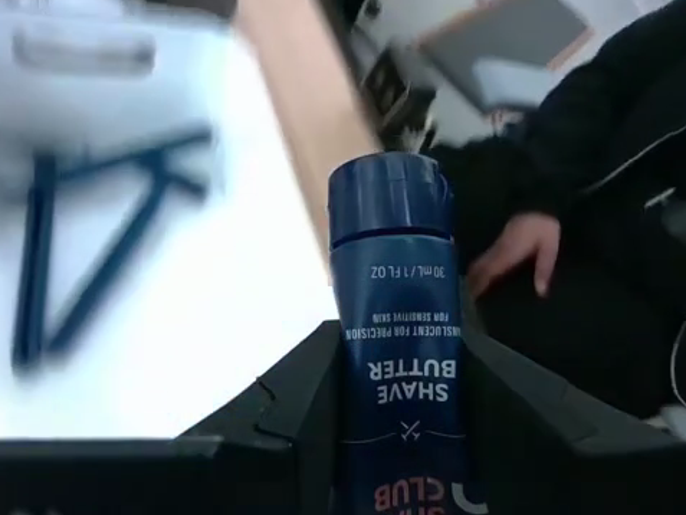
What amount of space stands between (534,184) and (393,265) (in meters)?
0.36

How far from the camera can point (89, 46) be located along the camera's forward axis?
0.698 ft

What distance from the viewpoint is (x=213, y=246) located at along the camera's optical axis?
260mm

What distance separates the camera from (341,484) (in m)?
0.09

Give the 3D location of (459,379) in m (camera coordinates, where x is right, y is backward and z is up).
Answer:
(0.023, -0.089, -0.024)

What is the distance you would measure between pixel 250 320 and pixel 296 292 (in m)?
0.07

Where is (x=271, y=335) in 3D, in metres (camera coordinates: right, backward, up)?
(-0.038, -0.246, -0.041)

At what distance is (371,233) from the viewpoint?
0.09 m

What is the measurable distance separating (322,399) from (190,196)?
0.21 m

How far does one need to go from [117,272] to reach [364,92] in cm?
21.9

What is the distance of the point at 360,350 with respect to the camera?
0.09 m

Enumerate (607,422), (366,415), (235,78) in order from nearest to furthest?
(607,422), (366,415), (235,78)

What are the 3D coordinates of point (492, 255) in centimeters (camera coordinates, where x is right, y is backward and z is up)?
(13.3, -40.9, 0.2)

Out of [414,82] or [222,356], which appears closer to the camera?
[222,356]

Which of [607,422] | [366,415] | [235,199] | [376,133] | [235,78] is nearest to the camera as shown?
[607,422]

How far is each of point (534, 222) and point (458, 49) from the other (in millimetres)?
1794

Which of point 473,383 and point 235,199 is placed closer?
point 473,383

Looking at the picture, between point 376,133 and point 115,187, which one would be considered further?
point 376,133

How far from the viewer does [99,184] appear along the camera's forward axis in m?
0.25

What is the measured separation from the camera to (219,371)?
0.23 metres

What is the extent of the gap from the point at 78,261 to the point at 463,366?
0.21 m

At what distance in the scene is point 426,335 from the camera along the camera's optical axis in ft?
0.29

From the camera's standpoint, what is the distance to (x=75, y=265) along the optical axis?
0.23 m
